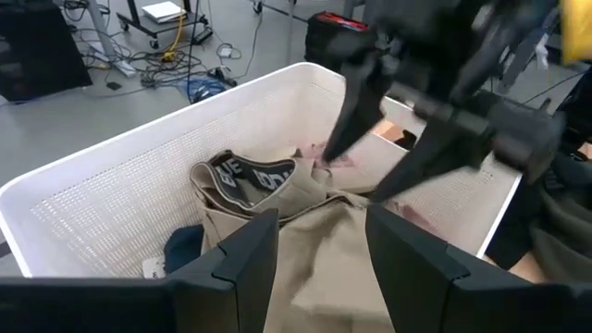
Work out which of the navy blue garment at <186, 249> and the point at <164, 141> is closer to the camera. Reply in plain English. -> The nearer one is the point at <164, 141>.
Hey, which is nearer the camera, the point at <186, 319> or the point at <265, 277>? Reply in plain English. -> The point at <186, 319> is closest.
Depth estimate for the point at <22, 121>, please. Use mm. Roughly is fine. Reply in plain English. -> About 1790 millimetres.
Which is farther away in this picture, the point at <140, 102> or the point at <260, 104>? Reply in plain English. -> The point at <140, 102> is the farther one.
